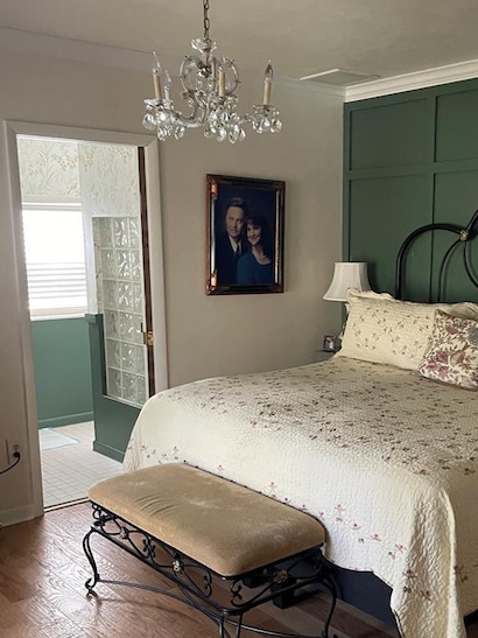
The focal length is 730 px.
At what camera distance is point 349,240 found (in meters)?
5.19

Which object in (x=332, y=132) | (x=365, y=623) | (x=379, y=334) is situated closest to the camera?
(x=365, y=623)

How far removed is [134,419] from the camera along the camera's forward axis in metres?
4.86

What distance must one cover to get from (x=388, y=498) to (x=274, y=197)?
2.81m

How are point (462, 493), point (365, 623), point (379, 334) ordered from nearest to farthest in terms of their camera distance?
point (462, 493) < point (365, 623) < point (379, 334)

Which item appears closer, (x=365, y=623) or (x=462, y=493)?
(x=462, y=493)

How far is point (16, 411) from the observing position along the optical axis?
3.94m

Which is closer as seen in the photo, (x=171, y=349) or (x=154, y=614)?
(x=154, y=614)

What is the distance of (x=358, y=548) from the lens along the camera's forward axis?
2.52m

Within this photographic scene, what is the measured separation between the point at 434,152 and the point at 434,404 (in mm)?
1961

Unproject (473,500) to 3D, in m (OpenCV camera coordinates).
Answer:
(0.78, 0.60, 2.37)

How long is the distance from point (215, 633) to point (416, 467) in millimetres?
1050

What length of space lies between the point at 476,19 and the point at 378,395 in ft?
5.91

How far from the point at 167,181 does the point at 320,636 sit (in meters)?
2.72

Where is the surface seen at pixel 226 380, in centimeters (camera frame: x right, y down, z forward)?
(-6, 32, 382)

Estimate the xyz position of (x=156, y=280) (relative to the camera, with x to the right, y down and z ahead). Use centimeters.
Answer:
(-48, -22, 439)

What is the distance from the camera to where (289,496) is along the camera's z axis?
2.78 metres

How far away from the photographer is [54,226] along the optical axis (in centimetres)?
611

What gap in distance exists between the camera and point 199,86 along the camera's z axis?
2.91 metres

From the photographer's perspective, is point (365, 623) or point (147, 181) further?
point (147, 181)

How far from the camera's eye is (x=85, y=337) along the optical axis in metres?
6.20

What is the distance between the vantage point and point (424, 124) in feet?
15.2

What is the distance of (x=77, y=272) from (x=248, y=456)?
144 inches
